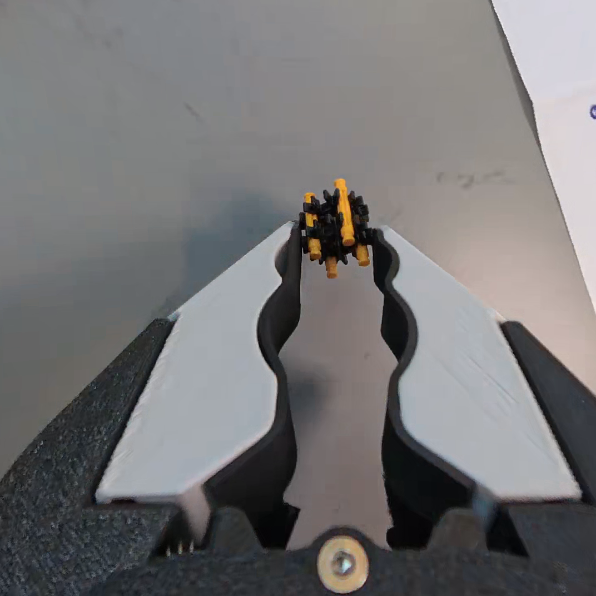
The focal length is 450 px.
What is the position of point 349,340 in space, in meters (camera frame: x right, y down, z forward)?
(0.021, 0.016, 0.171)

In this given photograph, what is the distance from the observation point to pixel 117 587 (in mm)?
54

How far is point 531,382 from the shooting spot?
0.08m

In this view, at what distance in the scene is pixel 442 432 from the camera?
0.07 metres

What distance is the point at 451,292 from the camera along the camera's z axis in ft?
0.33

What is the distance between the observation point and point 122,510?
0.07 m

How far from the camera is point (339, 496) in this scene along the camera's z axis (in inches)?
6.69

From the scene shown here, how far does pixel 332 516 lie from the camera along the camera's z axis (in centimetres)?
16.9

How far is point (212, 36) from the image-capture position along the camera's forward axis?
16.2 cm

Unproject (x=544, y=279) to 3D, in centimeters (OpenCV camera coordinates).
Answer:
(11.0, -0.8, 18.8)

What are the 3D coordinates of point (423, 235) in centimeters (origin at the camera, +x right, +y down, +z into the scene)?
(5.2, -2.6, 17.8)

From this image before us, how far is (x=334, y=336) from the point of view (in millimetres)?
170
